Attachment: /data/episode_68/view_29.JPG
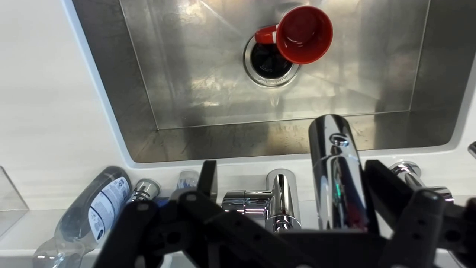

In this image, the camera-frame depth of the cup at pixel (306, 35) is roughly 50.9 centimeters.
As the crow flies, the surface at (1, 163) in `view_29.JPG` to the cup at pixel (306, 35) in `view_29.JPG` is 63.4 centimeters.
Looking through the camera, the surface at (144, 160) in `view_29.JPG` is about 52.1 centimeters away.
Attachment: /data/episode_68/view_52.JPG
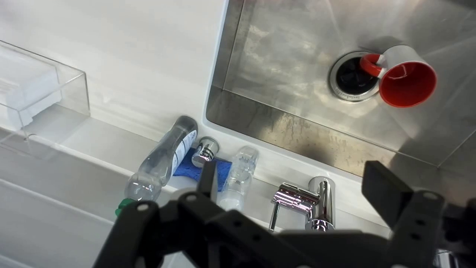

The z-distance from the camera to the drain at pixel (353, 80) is 60.9 centimeters.
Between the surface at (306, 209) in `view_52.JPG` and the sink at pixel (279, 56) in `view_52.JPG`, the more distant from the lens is the sink at pixel (279, 56) in `view_52.JPG`.
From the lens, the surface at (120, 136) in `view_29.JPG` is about 48.6 centimeters away.
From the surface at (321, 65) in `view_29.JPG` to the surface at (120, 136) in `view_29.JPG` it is 41.5 centimeters.
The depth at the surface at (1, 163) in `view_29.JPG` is 53.0 centimeters.
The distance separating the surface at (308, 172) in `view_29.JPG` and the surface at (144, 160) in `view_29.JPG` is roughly 30.6 centimeters.
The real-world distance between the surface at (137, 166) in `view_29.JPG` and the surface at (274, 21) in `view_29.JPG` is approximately 37.6 centimeters.
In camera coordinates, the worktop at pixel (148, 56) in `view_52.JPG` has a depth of 49.7 centimeters.
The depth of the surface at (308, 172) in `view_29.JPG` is 47.7 centimeters.
